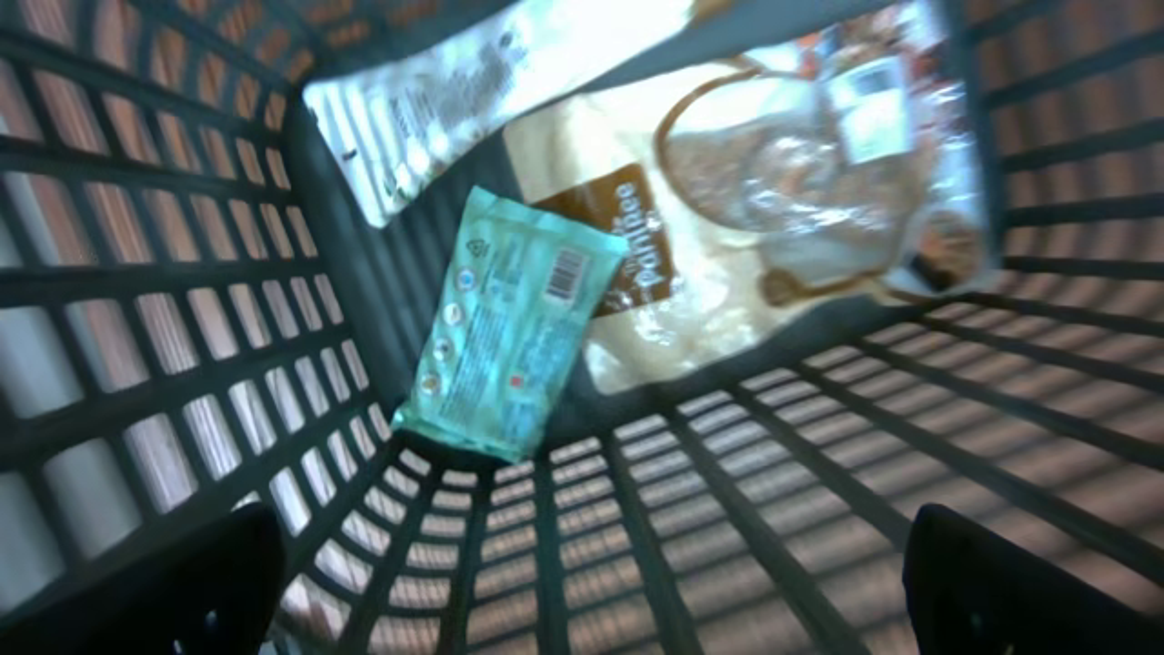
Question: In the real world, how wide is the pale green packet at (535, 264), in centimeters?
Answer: 7.5 centimeters

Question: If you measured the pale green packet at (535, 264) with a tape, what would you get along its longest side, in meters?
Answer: 0.128 meters

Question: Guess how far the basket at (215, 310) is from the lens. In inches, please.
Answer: 8.2 inches

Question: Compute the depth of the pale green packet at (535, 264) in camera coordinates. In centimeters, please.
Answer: 30.5 centimeters

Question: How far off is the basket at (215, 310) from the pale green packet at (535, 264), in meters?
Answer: 0.146 meters

